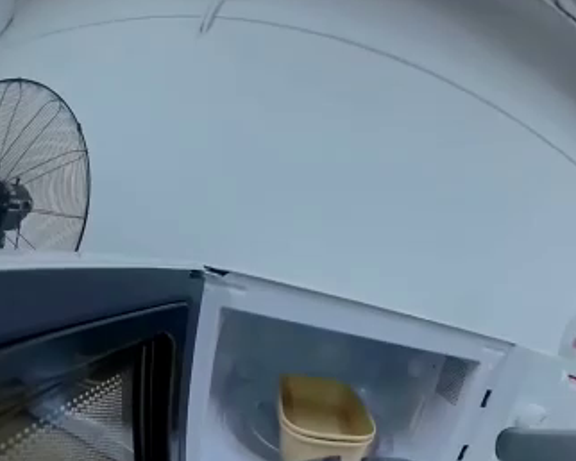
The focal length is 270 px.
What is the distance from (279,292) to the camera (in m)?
0.237

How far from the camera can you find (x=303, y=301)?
0.237 m

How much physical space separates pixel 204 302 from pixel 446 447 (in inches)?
13.44

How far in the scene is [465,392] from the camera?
23.8cm

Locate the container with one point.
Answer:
[326, 420]

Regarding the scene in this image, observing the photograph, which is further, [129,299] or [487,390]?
[487,390]

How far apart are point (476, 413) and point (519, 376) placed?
0.258 feet

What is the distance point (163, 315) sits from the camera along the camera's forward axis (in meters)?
0.165

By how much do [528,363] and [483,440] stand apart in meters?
0.118

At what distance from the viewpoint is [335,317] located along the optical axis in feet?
0.777

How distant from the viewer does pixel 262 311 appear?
235 mm

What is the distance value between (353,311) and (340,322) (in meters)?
0.016

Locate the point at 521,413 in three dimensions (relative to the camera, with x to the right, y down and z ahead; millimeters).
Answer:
(282, 207, 196)

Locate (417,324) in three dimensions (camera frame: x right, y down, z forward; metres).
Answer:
(0.130, 0.091, 0.240)

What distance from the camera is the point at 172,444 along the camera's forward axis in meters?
0.185

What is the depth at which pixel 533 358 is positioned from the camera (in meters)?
0.213
